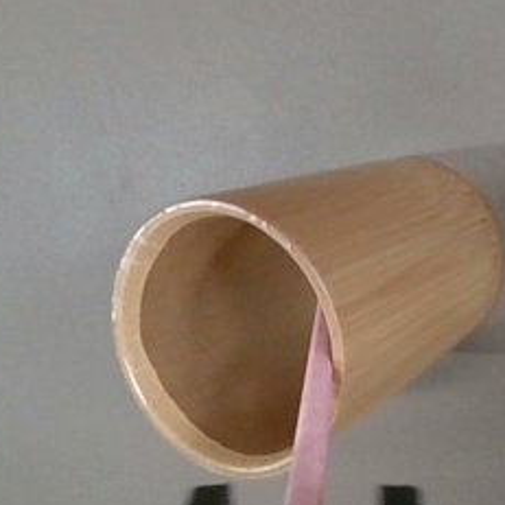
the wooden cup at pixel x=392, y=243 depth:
26 cm
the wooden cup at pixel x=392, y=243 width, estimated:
8 cm
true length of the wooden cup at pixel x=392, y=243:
14 cm
